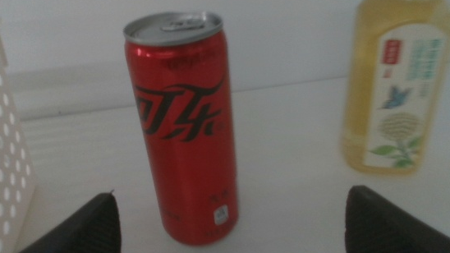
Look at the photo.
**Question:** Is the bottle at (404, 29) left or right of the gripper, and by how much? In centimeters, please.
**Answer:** I'd say 11.6 cm to the right.

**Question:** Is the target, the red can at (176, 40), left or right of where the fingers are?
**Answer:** Left, judging by the image.

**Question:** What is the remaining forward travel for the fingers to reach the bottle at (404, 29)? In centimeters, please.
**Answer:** Approx. 14.7 cm.

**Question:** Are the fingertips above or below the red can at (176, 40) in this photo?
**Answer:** In the photo, the fingertips are below the red can at (176, 40).

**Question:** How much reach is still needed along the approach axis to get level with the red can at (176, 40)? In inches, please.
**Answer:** 2.8 in along the approach axis.

